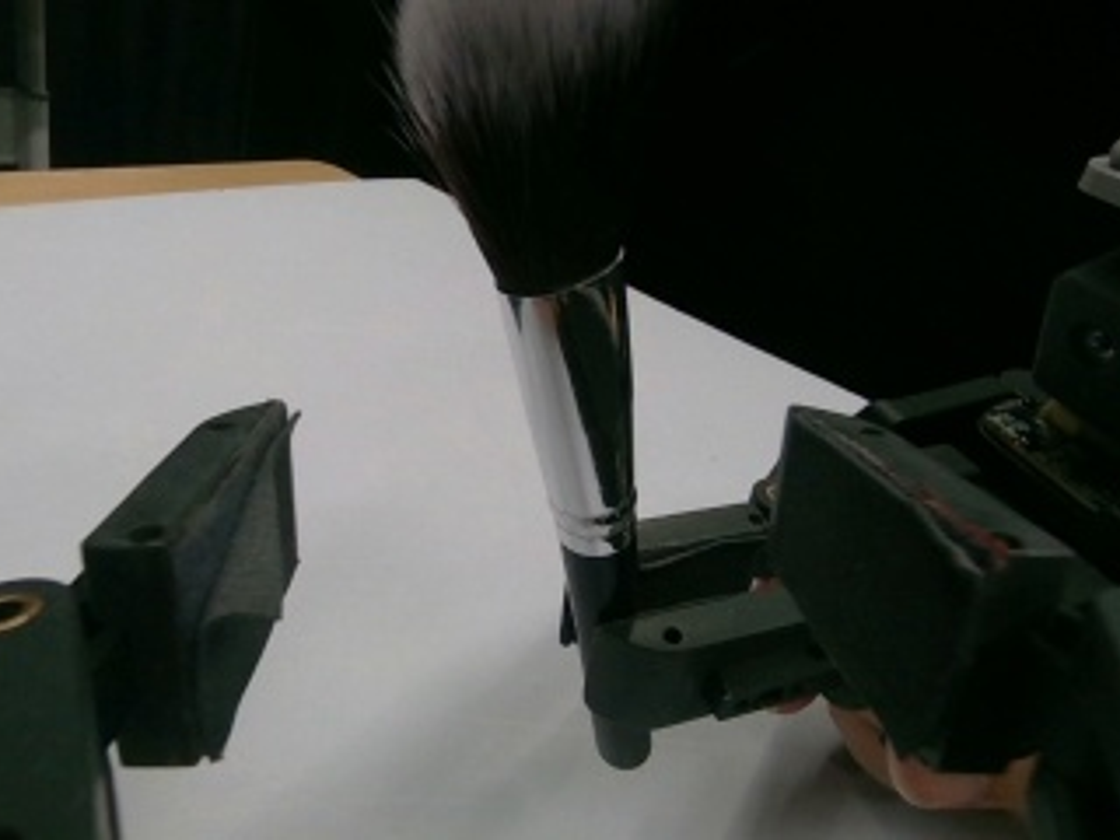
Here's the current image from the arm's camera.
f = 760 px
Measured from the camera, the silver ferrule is 8.7 centimeters away.
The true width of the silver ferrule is 1.2 centimeters.
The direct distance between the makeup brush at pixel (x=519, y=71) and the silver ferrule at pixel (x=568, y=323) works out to 2.8 centimeters.
